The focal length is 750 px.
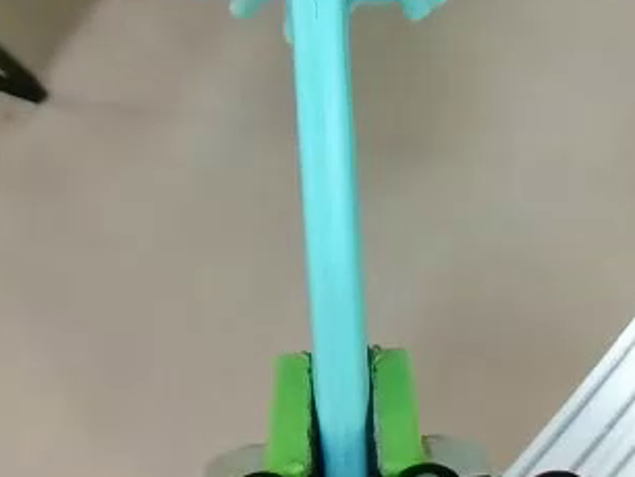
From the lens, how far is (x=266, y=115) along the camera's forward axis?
47.1cm

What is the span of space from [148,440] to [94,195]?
0.549 feet

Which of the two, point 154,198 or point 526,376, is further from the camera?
point 154,198

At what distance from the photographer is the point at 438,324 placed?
0.451m

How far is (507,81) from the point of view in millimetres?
445

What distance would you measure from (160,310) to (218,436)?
9.0cm

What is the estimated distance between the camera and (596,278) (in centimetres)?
43.4

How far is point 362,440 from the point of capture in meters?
0.129

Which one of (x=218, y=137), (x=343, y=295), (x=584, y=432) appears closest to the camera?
(x=343, y=295)

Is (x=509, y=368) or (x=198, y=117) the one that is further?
(x=198, y=117)

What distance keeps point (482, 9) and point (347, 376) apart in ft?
1.227

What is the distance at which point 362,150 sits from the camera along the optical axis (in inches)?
18.11

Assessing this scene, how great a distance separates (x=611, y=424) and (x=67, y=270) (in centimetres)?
42.9

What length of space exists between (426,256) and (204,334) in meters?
0.148

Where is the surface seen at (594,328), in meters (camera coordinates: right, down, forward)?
(0.167, 0.056, 0.434)

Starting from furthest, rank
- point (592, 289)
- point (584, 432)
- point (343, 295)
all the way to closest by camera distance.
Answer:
point (584, 432)
point (592, 289)
point (343, 295)

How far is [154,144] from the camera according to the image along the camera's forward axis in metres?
0.483

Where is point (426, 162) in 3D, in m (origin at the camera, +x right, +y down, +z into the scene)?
(0.066, -0.045, 0.453)

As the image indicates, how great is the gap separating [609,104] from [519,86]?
0.057 m

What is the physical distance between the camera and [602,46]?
43.5cm

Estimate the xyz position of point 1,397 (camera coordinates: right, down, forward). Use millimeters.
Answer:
(-225, 117, 501)

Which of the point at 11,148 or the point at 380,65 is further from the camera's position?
the point at 11,148

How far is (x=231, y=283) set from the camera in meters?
0.473
